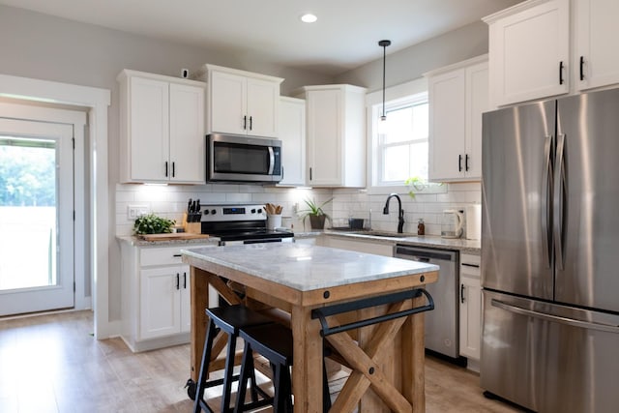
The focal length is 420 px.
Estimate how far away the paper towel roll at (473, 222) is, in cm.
347.7
